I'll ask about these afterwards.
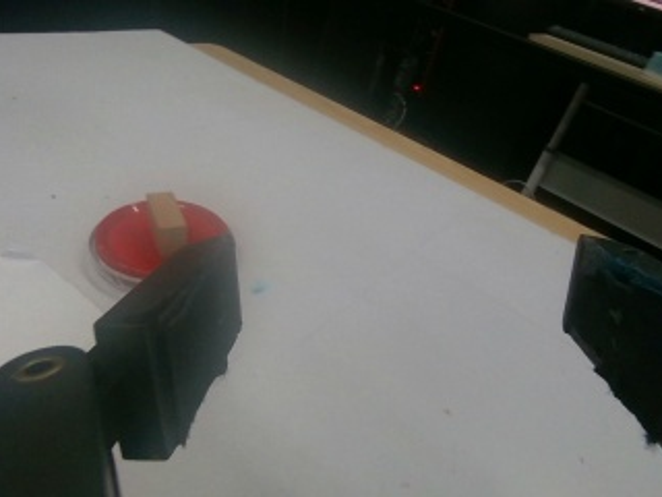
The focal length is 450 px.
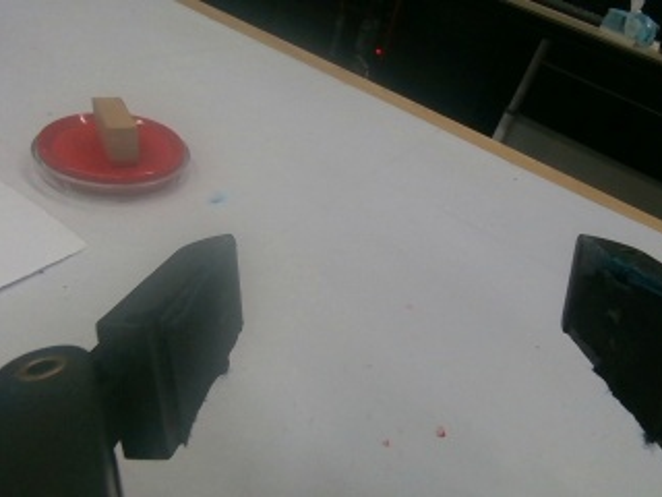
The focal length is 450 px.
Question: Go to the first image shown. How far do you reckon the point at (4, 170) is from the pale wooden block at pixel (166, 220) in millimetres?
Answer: about 152 mm

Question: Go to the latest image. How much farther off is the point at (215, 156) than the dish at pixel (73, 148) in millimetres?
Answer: about 54 mm

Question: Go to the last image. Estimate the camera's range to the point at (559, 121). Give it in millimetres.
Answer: about 1556 mm

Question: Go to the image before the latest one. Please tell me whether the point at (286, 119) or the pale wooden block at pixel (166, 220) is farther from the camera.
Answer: the point at (286, 119)

